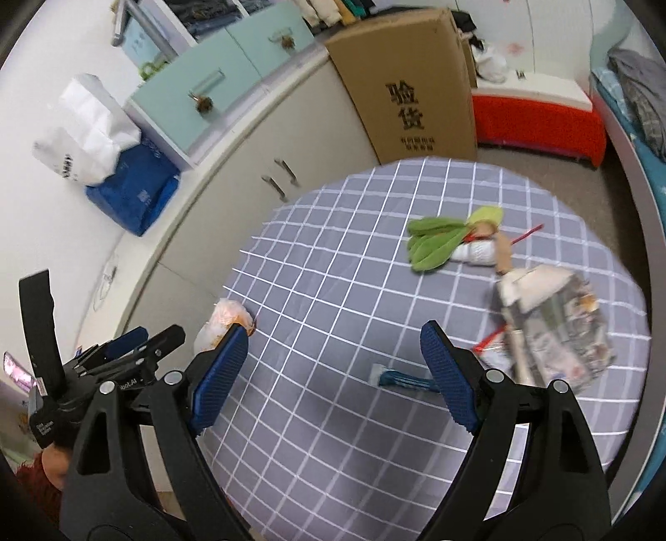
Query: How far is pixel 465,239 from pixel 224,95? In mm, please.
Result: 741
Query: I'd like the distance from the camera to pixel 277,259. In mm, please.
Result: 374
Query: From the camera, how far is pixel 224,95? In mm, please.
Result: 599
